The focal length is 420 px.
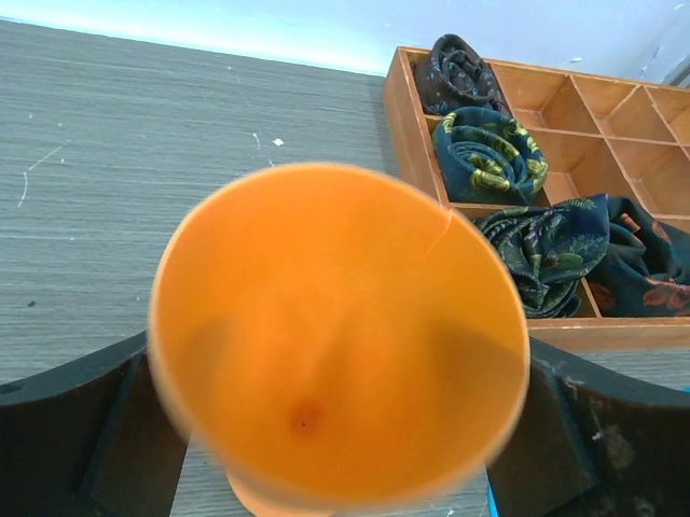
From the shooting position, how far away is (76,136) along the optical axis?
30.2 cm

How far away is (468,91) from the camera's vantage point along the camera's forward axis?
1.085 feet

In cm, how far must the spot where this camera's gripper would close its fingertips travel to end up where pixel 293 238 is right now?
4.1

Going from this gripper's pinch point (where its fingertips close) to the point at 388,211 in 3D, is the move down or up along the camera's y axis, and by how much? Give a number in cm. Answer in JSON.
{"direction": "up", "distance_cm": 3.2}

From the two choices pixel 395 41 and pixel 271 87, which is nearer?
pixel 271 87

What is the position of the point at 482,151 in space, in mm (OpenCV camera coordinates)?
(110, -86, 324)

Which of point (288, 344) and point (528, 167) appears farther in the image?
point (528, 167)

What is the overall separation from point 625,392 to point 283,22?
0.42 meters

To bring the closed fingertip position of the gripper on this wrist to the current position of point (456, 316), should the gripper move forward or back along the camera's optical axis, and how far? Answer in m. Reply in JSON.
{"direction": "back", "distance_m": 0.030}

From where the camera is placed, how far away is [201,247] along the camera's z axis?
0.324 feet

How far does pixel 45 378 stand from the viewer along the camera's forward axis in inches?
3.19

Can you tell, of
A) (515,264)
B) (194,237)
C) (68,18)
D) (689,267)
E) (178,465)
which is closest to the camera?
(194,237)

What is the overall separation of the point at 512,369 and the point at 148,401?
3.38 inches

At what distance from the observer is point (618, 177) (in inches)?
13.41

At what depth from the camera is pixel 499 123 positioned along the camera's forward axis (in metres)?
0.32

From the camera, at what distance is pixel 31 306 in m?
0.24

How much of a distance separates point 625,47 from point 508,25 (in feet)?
0.45

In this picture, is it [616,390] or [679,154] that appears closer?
[616,390]

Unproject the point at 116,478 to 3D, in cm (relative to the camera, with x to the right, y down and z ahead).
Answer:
(-4.6, 4.4, 8.6)

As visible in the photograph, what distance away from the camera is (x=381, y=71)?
419 mm

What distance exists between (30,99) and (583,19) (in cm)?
49.0

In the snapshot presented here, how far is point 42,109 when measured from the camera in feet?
1.01

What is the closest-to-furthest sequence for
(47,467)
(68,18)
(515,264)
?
(47,467) < (515,264) < (68,18)

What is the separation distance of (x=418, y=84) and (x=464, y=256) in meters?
0.27

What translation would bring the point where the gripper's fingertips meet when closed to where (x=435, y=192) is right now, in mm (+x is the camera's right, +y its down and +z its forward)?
(67, -66, 136)

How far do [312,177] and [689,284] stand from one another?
0.28 metres

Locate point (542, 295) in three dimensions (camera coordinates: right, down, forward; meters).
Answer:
(0.119, 0.019, 0.245)
